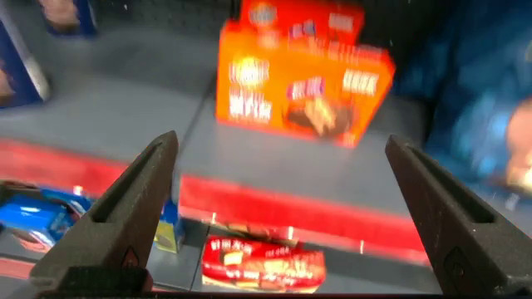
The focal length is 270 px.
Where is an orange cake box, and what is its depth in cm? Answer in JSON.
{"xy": [303, 87], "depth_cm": 29.4}
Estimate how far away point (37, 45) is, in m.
0.39
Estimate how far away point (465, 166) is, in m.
0.29
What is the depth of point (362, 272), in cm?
71.0
